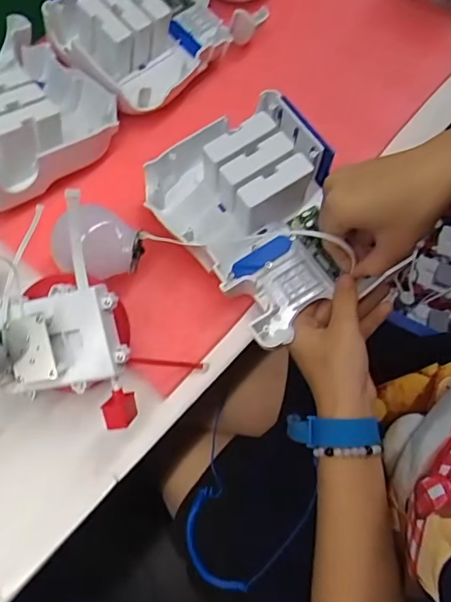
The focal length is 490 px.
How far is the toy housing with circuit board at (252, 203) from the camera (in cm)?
38.9
